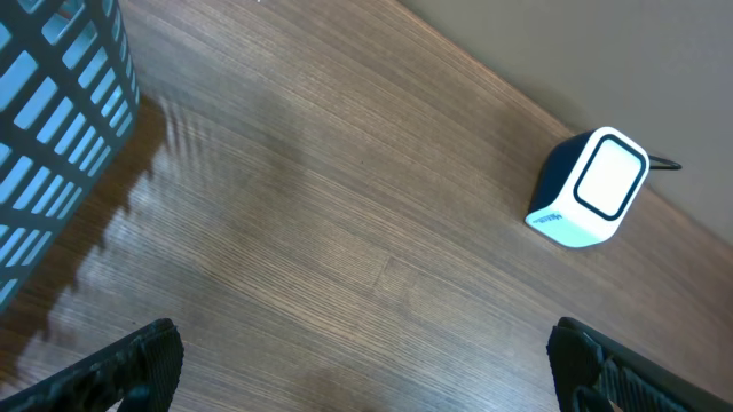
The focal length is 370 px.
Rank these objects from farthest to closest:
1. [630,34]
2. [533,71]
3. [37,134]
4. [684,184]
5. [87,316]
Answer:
1. [684,184]
2. [533,71]
3. [630,34]
4. [87,316]
5. [37,134]

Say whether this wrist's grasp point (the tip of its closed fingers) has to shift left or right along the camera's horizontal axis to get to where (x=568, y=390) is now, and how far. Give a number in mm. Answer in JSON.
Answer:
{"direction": "right", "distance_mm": 48}

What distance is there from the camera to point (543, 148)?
487 millimetres

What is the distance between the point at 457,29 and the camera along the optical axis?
1.505 feet

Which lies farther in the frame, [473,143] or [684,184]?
[684,184]

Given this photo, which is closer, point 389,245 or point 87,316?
point 87,316

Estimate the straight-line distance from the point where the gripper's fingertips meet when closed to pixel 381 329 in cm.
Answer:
29.6

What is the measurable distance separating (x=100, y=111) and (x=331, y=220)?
210mm

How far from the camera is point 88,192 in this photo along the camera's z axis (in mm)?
316

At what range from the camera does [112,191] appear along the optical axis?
0.32 m

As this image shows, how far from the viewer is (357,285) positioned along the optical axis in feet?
1.24

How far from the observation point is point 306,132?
388 millimetres

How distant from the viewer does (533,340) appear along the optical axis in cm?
43.0

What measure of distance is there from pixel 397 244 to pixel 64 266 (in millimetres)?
297

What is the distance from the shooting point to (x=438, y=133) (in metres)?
0.44

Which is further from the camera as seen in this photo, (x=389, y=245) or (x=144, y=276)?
(x=389, y=245)

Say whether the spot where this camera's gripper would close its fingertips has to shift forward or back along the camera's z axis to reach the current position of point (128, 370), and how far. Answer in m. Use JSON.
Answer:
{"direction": "back", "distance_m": 0.020}

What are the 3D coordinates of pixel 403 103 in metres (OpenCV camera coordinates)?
(0.041, -0.121, 0.432)

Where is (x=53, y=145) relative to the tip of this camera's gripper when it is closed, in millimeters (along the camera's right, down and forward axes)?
(-179, -69, 115)

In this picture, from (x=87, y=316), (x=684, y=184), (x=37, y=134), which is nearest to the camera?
(x=37, y=134)

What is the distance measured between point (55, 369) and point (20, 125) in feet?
0.71

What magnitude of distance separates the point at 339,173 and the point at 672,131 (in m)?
0.41

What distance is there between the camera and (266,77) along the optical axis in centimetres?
38.5

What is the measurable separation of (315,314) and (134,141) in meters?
0.23

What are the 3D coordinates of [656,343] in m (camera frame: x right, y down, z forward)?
(0.384, 0.182, 0.490)

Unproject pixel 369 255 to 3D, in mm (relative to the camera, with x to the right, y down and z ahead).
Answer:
(1, 50, 386)

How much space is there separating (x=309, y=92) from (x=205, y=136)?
0.382ft
